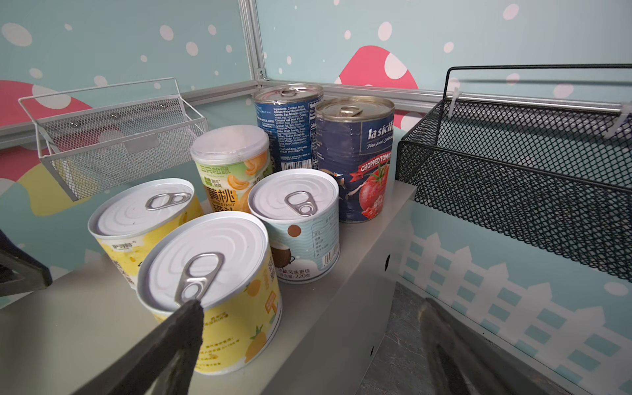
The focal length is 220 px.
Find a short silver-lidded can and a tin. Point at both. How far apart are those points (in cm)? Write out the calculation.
Short silver-lidded can: at (293, 199), depth ≈ 17.8 cm
Tin: at (354, 121), depth ≈ 18.2 cm
Gap across the image ≈ 7.8 cm
Depth gap = 18.2 − 17.8 = 0.4 cm
Total distance = √(gap across the image² + depth gap²) = √(7.8² + 0.4²) = 7.8 cm
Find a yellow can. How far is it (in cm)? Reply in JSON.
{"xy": [130, 223], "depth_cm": 16.8}
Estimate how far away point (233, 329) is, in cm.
11.9
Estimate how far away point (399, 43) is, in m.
0.405
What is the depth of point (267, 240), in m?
0.141
